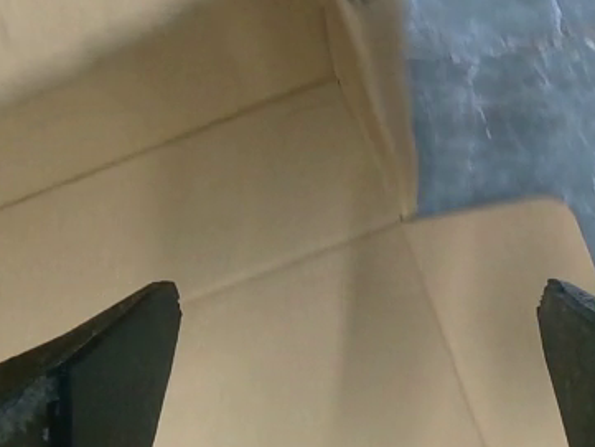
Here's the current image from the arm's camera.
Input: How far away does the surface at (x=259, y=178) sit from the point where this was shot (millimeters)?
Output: 245
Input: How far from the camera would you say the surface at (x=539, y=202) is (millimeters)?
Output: 228
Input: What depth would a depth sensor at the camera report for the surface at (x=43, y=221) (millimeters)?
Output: 257
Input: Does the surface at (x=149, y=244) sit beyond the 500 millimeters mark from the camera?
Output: No.
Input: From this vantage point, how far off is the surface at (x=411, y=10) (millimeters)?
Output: 239
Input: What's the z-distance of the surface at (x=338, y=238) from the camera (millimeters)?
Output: 238
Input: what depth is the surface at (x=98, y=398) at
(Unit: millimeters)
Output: 109
